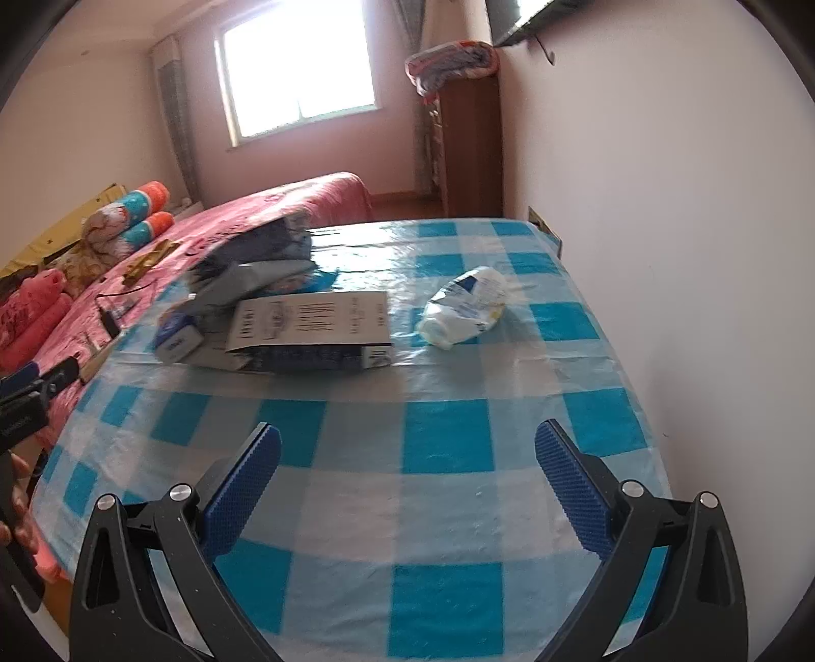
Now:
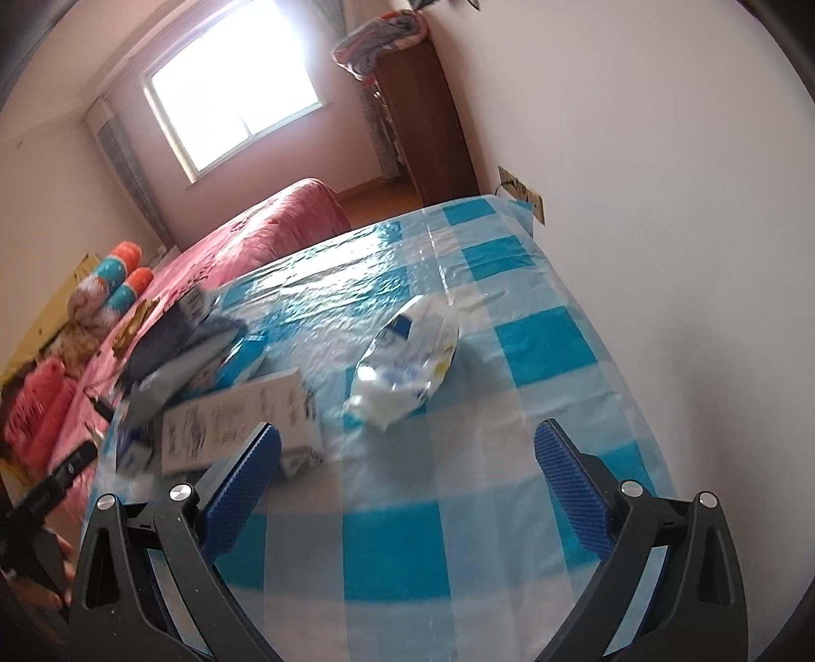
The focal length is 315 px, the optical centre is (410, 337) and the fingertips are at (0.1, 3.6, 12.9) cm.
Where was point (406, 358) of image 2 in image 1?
[469, 303]
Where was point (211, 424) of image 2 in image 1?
[296, 315]
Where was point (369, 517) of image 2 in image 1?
[430, 406]
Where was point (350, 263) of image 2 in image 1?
[411, 242]
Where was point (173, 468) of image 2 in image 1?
[244, 346]
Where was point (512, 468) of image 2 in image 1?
[540, 387]
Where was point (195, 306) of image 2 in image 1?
[298, 225]
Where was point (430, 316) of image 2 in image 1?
[491, 280]
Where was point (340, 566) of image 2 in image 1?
[400, 442]
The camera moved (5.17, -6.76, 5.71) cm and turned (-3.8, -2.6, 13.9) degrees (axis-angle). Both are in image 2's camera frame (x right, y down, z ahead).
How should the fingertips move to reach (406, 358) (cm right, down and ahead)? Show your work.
Match in image 1: (469, 303)
Lens distortion: small
With the camera's turn undone = (469, 303) rotated by (3.8, 2.6, -13.9) degrees = (472, 266)
Parallax in y = 266 - 358 = -92 px
Pixels from centre = 266 - 337 = -71 px
Depth = (focal length * move down - pixels from centre * move ahead) / parallax = (315 * (-6.76) - (-71) * 5.71) / (-92) = (-2129.4 - (-405.41)) / (-92) = -1723.99 / (-92) = 18.7 cm
Right of the camera = (x - centre x) * depth / focal length = (406 - 410) * 18.7 / 315 = -0.2 cm
Down from the camera = (y - centre y) * depth / focal length = (358 - 337) * 18.7 / 315 = 1.2 cm
From the fingertips = (right, down, depth) - fingertips = (-0.2, 1.2, 18.7) - (0.1, 3.6, 12.9) = (-0.3, -2.4, 5.8) cm
Would closing now pinch that exact spot? no
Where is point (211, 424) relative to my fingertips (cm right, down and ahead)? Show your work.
Match in image 1: (296, 315)
Lens distortion: too large to triangulate
Estimated depth ~ 16.5 cm
Right of the camera ~ -12.7 cm
Down from the camera ~ 5.6 cm
From the fingertips = (right, down, depth) - fingertips = (-12.7, 5.6, 16.5) - (0.1, 3.6, 12.9) = (-12.8, 2.0, 3.6) cm
Would closing now pinch that exact spot? no
